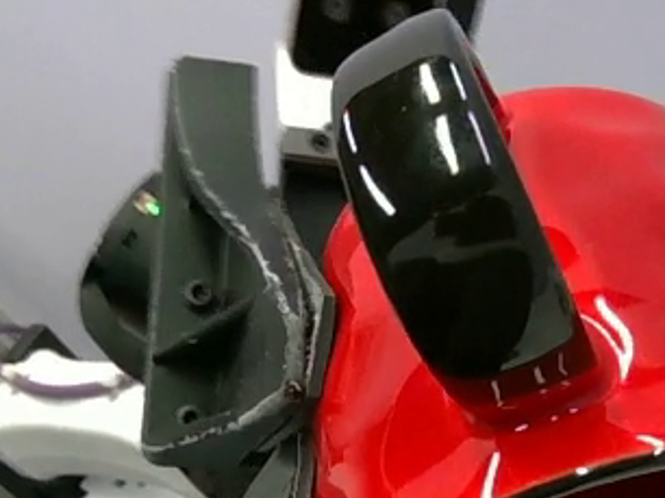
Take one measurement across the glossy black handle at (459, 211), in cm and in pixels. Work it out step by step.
Physical span ≈ 1.9 cm
Edges: (365, 247), (524, 187)
Span in pixels = √((524 − 365)² + (247 − 187)²) = 170 px
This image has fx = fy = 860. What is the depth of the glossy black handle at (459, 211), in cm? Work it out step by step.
Distance = focal length × physical span ÷ span in pixels = 860 × 1.9 ÷ 170 = 9.6 cm
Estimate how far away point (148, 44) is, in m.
0.591
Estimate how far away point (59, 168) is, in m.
0.639
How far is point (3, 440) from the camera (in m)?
0.482
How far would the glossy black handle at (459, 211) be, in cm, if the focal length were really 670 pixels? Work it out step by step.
Distance = focal length × physical span ÷ span in pixels = 670 × 1.9 ÷ 170 = 7.5 cm
